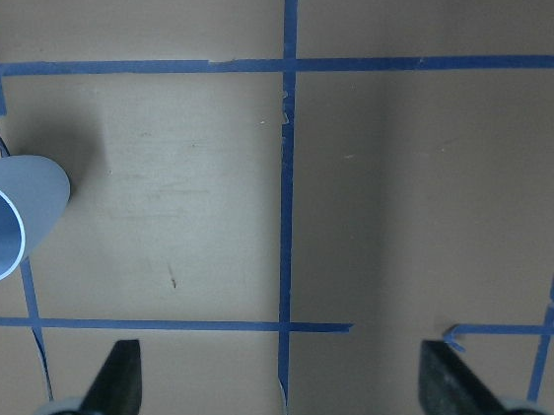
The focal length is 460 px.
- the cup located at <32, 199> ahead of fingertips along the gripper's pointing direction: 16.2 cm.
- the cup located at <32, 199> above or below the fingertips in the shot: Above.
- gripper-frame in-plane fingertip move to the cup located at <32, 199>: 16.0 cm left, 3.0 cm up.
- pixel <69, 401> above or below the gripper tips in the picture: Below.
